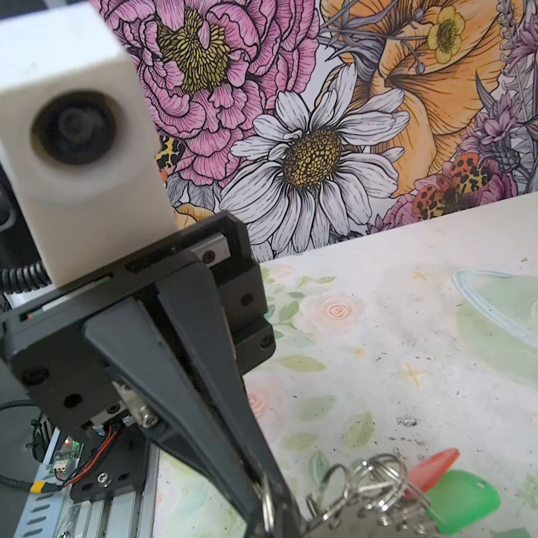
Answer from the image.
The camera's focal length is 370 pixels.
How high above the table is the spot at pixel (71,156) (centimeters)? 28.9 cm.
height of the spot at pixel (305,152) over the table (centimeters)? 13.6 cm.
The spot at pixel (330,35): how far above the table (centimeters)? 27.8 cm.
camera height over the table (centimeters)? 30.4 cm.
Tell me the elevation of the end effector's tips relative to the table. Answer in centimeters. 21.0 cm.
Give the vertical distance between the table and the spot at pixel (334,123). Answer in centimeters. 16.8 cm.
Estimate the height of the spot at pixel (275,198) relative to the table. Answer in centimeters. 7.7 cm.
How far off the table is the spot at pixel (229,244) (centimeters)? 23.5 cm.
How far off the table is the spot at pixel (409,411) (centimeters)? 0.0 cm.
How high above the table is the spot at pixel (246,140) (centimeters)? 17.4 cm.
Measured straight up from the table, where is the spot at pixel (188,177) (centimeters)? 14.2 cm.
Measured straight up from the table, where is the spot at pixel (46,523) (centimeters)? 0.0 cm.
